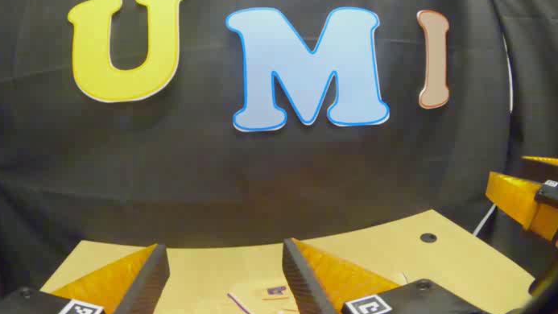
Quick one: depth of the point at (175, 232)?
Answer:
Around 25.5 inches
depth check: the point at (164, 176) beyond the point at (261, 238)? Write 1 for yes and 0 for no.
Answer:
0
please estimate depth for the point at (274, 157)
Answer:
Around 25.9 inches
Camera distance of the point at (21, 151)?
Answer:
Around 19.0 inches
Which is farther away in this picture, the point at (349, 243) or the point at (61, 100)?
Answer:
The point at (349, 243)
